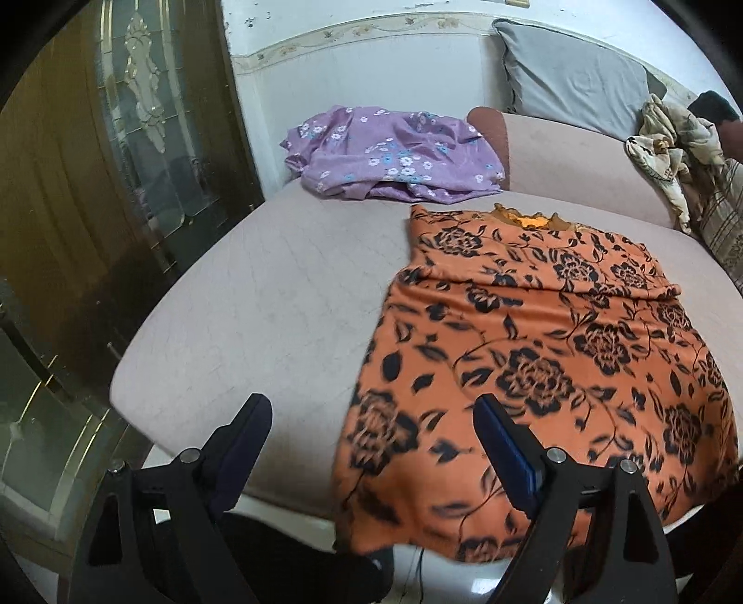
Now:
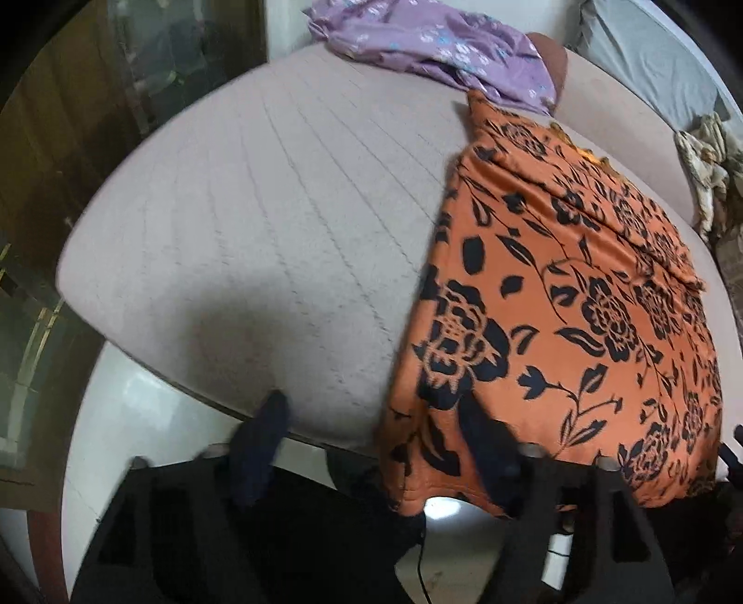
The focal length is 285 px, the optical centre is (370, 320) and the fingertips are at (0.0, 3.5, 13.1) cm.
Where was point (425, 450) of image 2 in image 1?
[364, 503]
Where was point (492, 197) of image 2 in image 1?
[416, 313]
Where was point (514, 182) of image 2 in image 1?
[434, 294]
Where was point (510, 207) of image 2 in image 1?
[432, 316]
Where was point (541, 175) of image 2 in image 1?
[469, 273]
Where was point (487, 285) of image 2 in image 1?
[401, 387]
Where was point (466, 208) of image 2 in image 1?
[389, 332]
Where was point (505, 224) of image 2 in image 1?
[424, 333]
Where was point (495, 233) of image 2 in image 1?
[413, 344]
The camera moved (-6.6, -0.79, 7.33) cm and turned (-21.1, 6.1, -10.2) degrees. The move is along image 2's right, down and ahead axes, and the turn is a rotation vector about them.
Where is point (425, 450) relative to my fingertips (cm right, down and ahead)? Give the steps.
Same point in image 1: (364, 503)
Lens distortion: too large to triangulate
Estimated depth: about 11.4 cm
Right of the camera: about 2.4 cm
Down from the camera: about 5.7 cm
From the fingertips = (right, down, depth) - fingertips = (2.4, 5.7, 11.4) - (0.0, 3.5, 13.1) = (2.4, 2.2, -1.7) cm
Between the fingers? maybe
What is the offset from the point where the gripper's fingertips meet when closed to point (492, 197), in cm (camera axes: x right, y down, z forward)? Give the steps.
Same point in image 1: (416, 313)
Lens distortion: too large to triangulate
Estimated depth: about 18.3 cm
Right of the camera: about 9.1 cm
Down from the camera: about -9.1 cm
From the fingertips = (right, down, depth) - fingertips = (9.1, -9.1, 18.3) - (0.0, 3.5, 13.1) = (9.1, -12.6, 5.2) cm
Between the fingers? no
